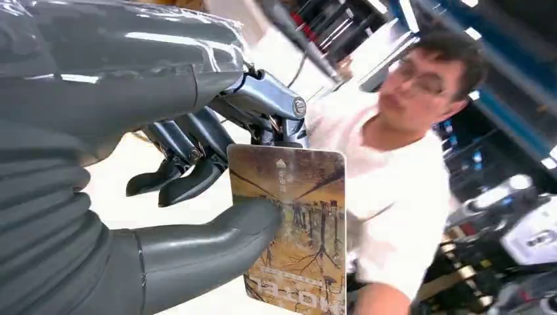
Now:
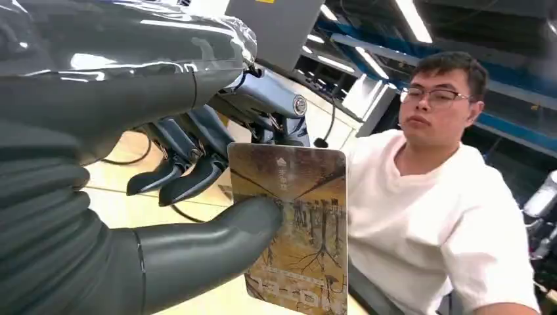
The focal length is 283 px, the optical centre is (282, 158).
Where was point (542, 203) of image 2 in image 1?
[493, 199]
